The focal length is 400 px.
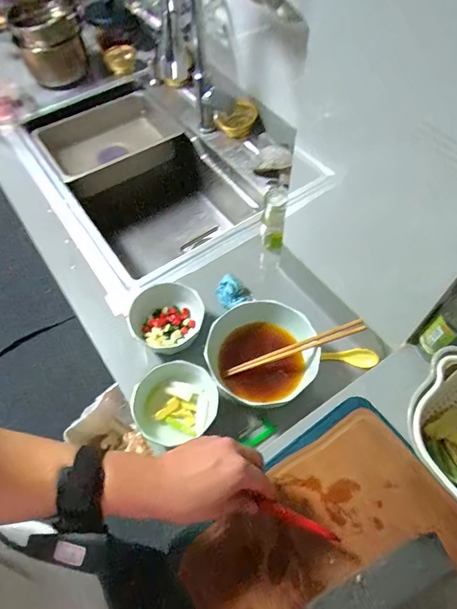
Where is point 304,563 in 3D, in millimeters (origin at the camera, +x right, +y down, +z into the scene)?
(81, 275, 422)

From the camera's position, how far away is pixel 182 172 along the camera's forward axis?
3.880 feet

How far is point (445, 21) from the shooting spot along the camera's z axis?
0.846 m

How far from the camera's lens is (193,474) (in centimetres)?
36.0

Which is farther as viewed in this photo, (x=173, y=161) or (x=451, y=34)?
(x=173, y=161)

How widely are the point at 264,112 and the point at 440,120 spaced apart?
1.463 ft

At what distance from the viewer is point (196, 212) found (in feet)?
3.665

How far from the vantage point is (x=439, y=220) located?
114.3 centimetres

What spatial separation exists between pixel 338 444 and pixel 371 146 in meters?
0.861

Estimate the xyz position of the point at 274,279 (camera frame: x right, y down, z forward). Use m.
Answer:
(0.097, -0.053, 0.841)

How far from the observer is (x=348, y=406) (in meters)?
0.505

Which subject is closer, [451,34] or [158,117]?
[451,34]

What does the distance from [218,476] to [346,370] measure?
352mm

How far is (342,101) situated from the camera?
0.960 metres

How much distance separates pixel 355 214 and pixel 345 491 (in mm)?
914

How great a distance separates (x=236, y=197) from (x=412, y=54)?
509 millimetres

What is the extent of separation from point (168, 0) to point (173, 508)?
0.697 metres

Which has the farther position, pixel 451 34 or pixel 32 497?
pixel 451 34

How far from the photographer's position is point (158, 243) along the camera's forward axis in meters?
1.109

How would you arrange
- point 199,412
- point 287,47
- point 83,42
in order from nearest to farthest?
point 199,412, point 287,47, point 83,42

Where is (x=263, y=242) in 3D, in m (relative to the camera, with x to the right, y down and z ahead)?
(0.071, -0.125, 0.795)

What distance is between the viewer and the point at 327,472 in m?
0.470

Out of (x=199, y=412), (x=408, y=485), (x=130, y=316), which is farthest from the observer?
(x=130, y=316)
